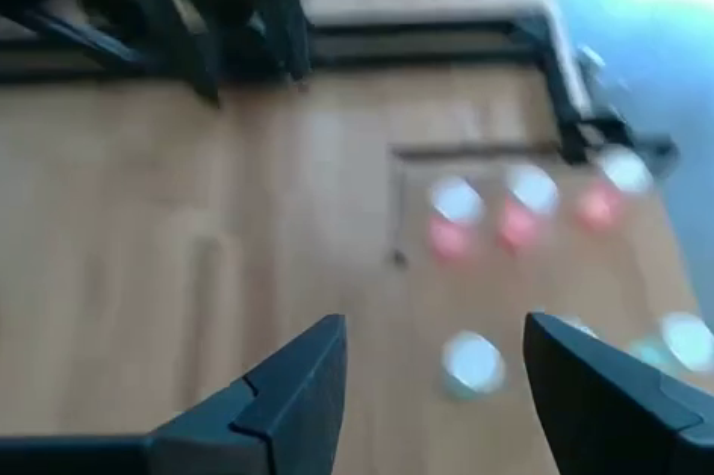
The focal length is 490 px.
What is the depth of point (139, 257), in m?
0.50
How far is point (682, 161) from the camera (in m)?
1.63
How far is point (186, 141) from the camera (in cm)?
55.6
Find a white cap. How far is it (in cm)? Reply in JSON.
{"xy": [456, 200], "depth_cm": 29.1}
